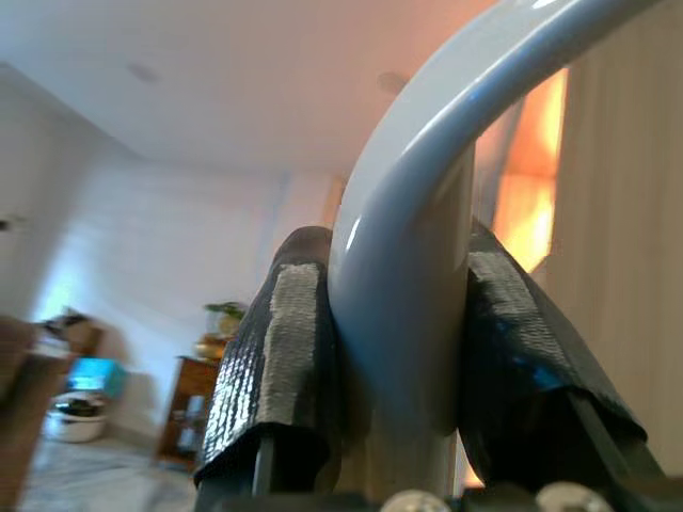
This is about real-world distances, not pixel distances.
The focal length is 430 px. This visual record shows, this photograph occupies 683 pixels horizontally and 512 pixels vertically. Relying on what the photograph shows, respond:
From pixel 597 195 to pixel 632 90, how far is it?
0.786ft

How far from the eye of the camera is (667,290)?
2.680 ft

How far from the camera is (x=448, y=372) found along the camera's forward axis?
0.223 feet

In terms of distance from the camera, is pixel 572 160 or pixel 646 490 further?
pixel 572 160

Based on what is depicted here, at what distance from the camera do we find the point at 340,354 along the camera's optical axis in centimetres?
6.6

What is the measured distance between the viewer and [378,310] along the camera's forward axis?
6.2 cm

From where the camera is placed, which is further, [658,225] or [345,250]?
[658,225]

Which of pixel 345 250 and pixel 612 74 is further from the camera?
pixel 612 74

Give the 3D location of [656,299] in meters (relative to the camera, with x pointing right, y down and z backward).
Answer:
(0.603, 0.092, -0.819)

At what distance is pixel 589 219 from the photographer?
34.51 inches

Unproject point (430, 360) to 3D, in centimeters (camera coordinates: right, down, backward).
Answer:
(1.4, 1.7, -6.6)

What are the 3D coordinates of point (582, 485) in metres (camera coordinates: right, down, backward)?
(0.046, 0.045, -0.082)

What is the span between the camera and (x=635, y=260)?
0.838 metres

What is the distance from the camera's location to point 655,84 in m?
0.886

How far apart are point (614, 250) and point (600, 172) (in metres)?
0.164

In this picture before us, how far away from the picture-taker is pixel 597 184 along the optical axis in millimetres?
880

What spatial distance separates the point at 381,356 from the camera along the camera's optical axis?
0.064 metres

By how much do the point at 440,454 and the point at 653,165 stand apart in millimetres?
1011

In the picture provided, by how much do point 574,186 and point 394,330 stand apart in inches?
38.45

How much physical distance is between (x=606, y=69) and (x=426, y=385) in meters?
1.104
